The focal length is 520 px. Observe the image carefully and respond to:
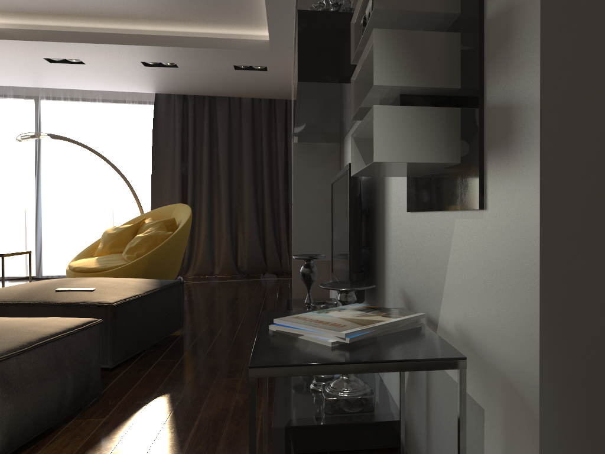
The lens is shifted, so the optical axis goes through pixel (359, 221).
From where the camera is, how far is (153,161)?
705 cm

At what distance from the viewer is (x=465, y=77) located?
48.1 inches

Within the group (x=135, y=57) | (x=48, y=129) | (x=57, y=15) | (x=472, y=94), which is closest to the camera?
(x=472, y=94)

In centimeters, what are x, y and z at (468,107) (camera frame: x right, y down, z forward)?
(25, -27, 120)

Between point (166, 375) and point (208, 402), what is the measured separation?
0.54 m

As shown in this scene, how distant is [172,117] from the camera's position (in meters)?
7.15

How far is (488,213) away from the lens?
3.65ft

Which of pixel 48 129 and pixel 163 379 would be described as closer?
pixel 163 379

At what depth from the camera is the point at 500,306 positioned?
41.4 inches

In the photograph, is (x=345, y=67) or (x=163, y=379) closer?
(x=345, y=67)

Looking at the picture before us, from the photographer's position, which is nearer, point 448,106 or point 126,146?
point 448,106

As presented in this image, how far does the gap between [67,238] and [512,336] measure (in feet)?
24.6

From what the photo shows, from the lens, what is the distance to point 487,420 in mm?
1120

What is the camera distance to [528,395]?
0.93 m

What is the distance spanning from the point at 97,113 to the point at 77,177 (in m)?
0.93

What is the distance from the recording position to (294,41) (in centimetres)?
358

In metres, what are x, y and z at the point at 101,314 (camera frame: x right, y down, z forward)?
(-1.41, 0.51, 2.84)

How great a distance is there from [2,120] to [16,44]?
2.54m

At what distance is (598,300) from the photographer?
88cm

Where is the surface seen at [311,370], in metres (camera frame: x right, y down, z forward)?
(-0.10, 0.30, 1.05)

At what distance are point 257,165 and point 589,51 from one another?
22.5 feet

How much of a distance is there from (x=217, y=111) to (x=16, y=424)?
19.4 ft

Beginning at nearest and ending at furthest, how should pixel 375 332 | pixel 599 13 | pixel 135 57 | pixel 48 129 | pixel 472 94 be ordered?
pixel 599 13, pixel 472 94, pixel 375 332, pixel 135 57, pixel 48 129
